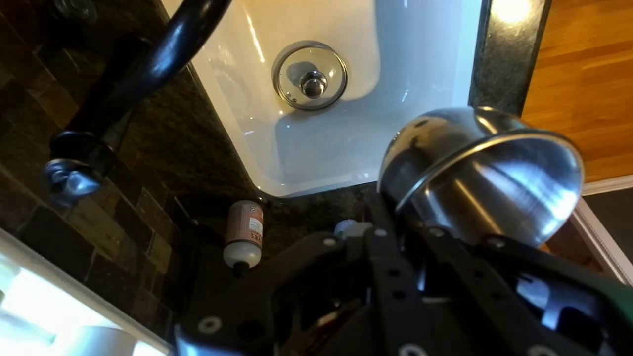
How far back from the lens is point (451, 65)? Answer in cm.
59.0cm
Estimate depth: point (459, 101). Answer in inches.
23.8in
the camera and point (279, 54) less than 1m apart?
yes
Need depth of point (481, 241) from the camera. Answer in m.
0.122m
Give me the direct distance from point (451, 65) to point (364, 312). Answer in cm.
58.1cm
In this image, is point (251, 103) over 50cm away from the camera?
yes
